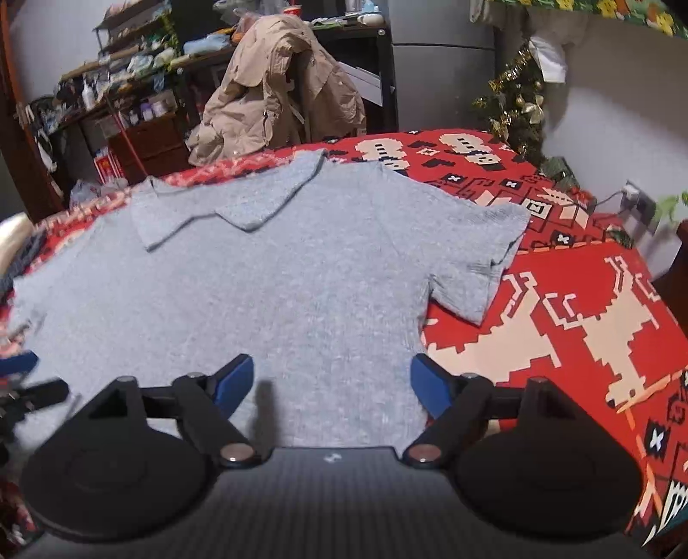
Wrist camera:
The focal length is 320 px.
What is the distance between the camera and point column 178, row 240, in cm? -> About 31.0cm
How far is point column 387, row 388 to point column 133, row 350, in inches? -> About 7.3in
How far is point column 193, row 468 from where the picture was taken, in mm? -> About 47mm
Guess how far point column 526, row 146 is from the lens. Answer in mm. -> About 1086mm
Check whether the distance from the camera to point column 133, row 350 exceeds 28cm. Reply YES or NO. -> NO
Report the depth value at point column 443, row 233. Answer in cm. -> About 24.7cm
